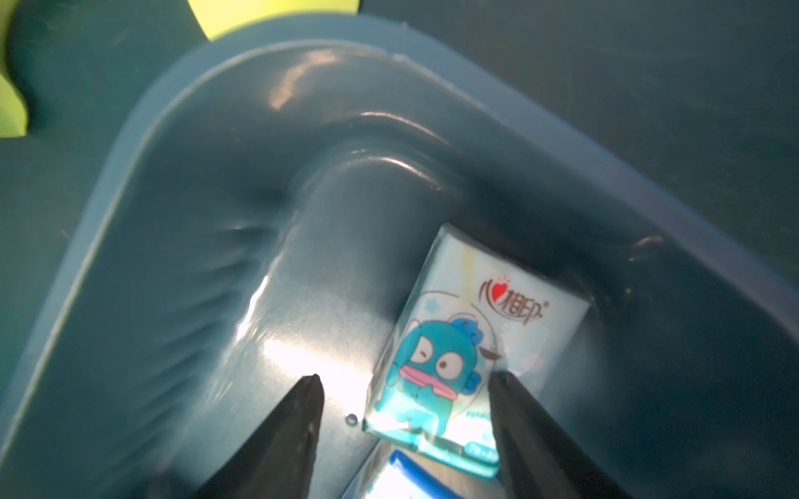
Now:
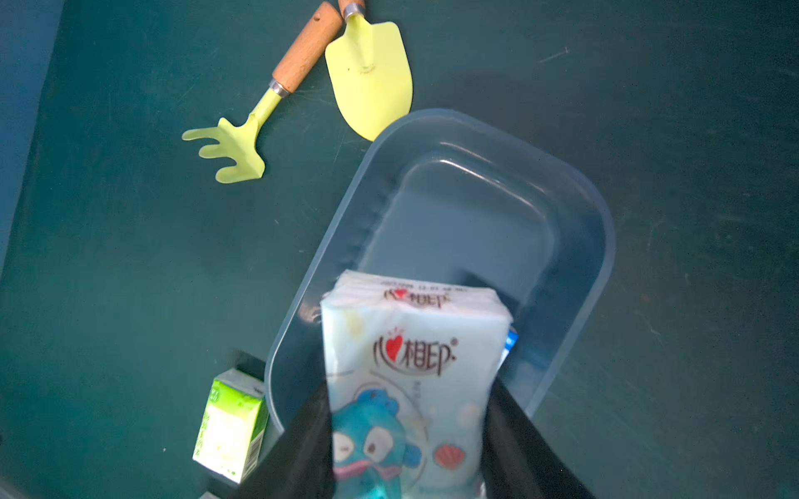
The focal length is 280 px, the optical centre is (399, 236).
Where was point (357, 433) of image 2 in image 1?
moved
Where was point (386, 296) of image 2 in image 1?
moved
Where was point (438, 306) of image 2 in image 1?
moved
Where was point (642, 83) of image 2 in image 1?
out of view
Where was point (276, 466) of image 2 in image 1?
on the gripper
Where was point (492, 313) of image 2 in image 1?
moved
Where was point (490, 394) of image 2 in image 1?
on the gripper
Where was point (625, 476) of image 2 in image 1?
out of view
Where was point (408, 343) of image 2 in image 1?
moved
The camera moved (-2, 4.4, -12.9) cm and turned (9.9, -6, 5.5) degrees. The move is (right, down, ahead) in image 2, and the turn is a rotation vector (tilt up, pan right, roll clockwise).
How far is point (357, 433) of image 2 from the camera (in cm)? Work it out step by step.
Same point in image 1: it moved, so can't triangulate
Estimated depth: about 7.6 cm
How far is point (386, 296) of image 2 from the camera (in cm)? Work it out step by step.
Same point in image 1: it moved, so can't triangulate
Estimated depth: about 7.8 cm
